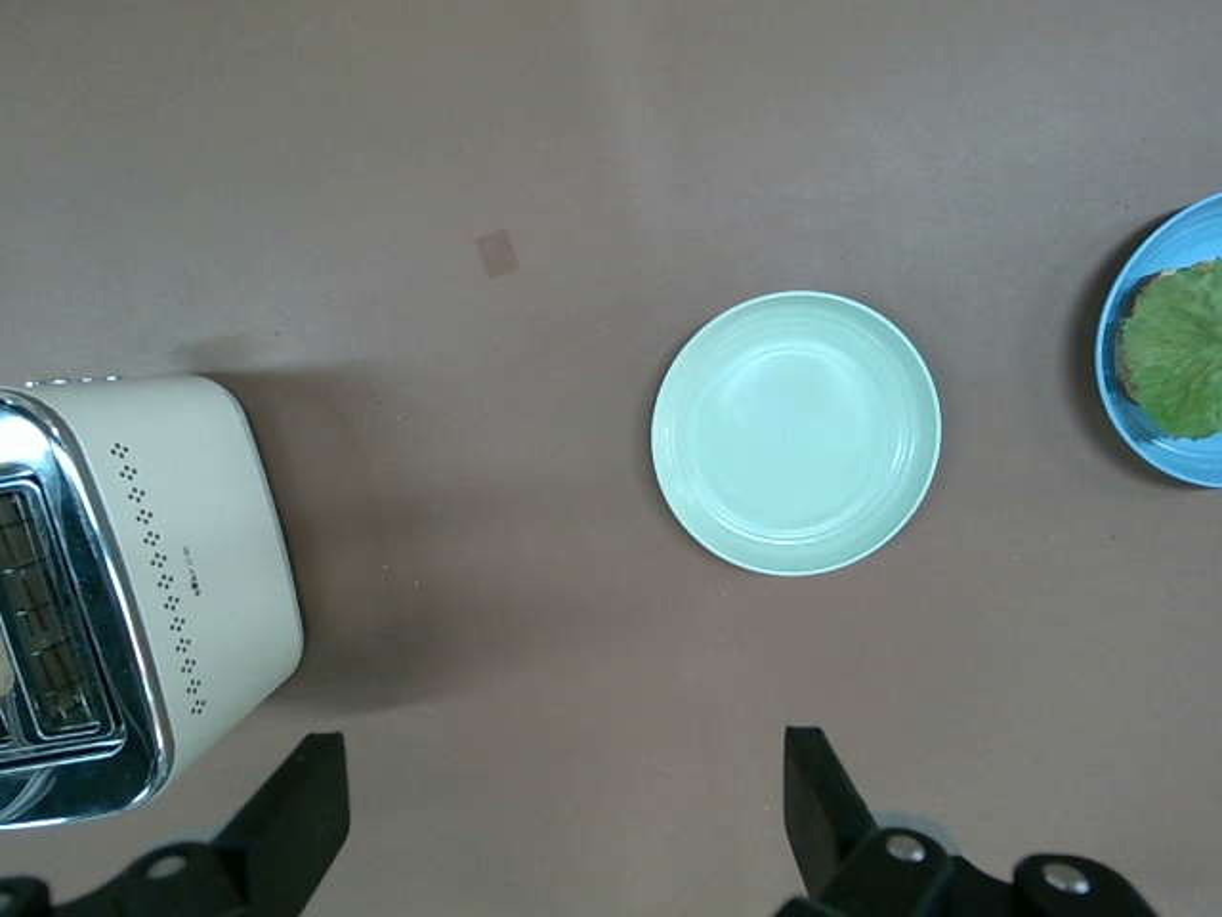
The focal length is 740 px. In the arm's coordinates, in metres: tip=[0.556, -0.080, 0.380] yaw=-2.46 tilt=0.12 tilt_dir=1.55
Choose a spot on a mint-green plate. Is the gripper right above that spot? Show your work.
Mint-green plate: pixel (795, 411)
Spot straight below the gripper: (644, 455)
Gap right in the image ≈ 0.108 m
Gap up in the image ≈ 0.031 m
Image right, in the arm's axes = (cos(yaw), sin(yaw)) = (cos(-2.46), sin(-2.46)) = (-0.777, -0.630)
Image up, in the arm's axes = (-sin(yaw), cos(yaw)) = (0.630, -0.777)
Move = gap right · image right + gap up · image up = 0.108 · (-0.777, -0.630) + 0.031 · (0.630, -0.777) = (-0.064, -0.092) m
New position = tip + move = (0.556, -0.080) + (-0.064, -0.092) = (0.492, -0.172) m
Distance to move = √((-0.064)² + (-0.092)²) = 0.112 m
Lined up (within 0.02 m)? 0.112 ≥ 0.02, so no
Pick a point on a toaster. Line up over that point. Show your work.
Toaster: pixel (149, 619)
Spot straight below the gripper: (644, 455)
Gap right in the image ≈ -0.272 m
Gap up in the image ≈ -0.062 m
Image right, in the arm's axes = (cos(yaw), sin(yaw)) = (cos(-2.46), sin(-2.46)) = (-0.777, -0.630)
Image up, in the arm's axes = (-sin(yaw), cos(yaw)) = (0.630, -0.777)
Move = gap right · image right + gap up · image up = -0.272 · (-0.777, -0.630) + (-0.062) · (0.630, -0.777) = (0.172, 0.220) m
New position = tip + move = (0.556, -0.080) + (0.172, 0.220) = (0.728, 0.140) m
Distance to move = √(0.172² + 0.220²) = 0.279 m
Already lined up (within 0.02 m)? 0.279 ≥ 0.02, so no
